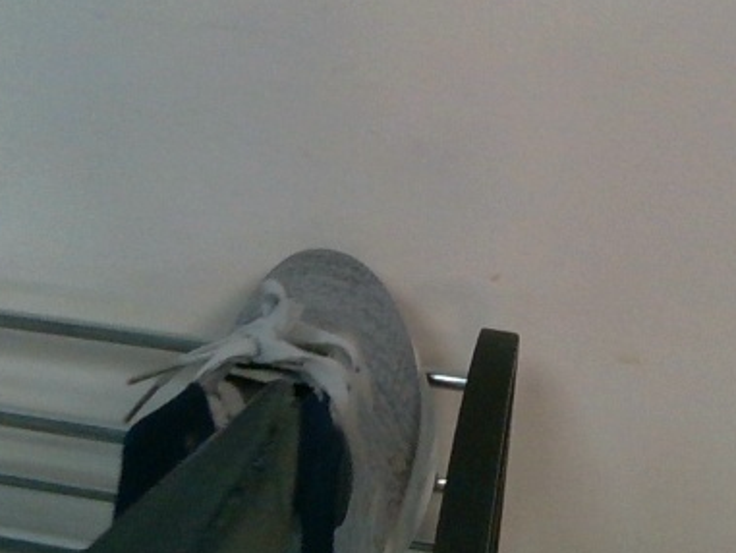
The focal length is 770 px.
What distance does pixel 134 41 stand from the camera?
1.146ft

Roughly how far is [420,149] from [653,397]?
0.204 metres

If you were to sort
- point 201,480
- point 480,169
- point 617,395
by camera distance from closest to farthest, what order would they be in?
1. point 201,480
2. point 480,169
3. point 617,395

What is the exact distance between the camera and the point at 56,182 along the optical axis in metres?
0.414

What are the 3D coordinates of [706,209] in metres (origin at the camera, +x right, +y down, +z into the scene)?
(0.156, -0.031, 0.338)

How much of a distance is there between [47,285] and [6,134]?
0.097 meters

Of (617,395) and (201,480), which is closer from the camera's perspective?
(201,480)

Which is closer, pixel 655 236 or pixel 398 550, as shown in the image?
pixel 398 550

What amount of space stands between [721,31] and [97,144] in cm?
29.3

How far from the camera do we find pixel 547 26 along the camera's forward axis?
300mm

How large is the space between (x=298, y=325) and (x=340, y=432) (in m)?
0.064

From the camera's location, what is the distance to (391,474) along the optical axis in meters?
0.289

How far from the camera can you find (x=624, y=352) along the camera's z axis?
16.06 inches

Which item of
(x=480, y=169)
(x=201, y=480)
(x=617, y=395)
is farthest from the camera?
(x=617, y=395)

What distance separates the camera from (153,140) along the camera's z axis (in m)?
0.382

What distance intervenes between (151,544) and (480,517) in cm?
22.0

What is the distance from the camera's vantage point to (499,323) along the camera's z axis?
411 millimetres

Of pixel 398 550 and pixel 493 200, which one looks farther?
pixel 493 200

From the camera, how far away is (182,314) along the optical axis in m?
0.454

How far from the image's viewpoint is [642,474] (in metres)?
0.476

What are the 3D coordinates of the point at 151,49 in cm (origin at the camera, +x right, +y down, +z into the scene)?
(-9.5, -10.1, 35.0)

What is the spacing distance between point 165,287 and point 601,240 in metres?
0.239

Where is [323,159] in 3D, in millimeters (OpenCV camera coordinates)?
(-20, -55, 365)
